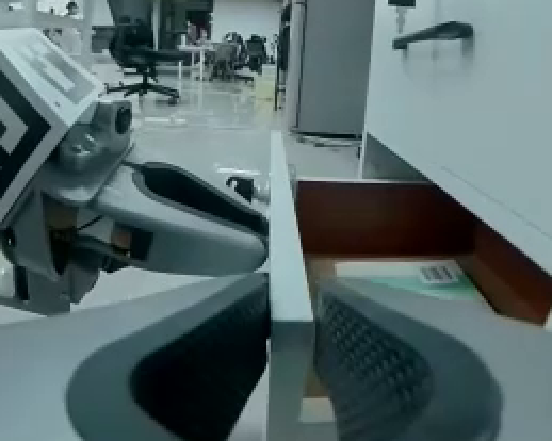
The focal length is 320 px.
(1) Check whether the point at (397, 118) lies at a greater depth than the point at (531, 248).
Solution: yes
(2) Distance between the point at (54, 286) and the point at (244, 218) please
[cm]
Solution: ~12.4 cm
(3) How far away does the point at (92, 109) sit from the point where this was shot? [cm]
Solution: ~16.7 cm
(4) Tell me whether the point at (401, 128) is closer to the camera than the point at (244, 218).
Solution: no
